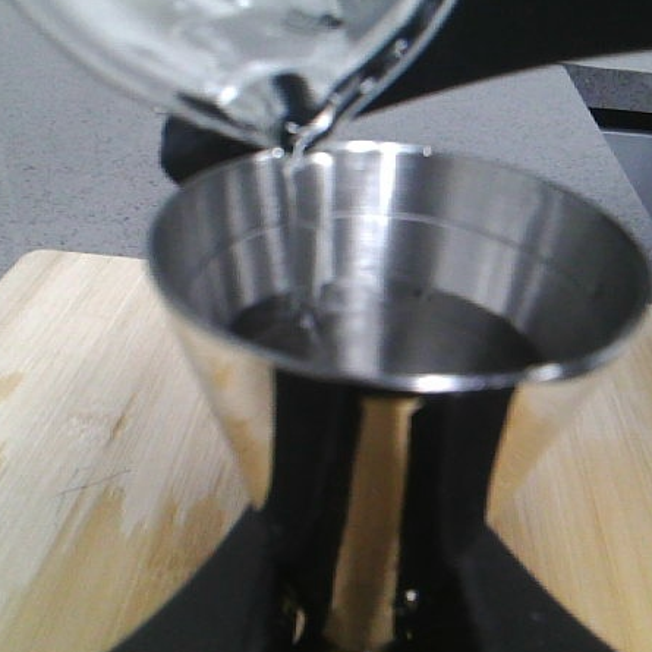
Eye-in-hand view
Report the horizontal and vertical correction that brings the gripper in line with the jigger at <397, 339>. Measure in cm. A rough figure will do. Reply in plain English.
Aiming the tool tip at the jigger at <397, 339> without moving forward requires 1 cm right and 4 cm up.
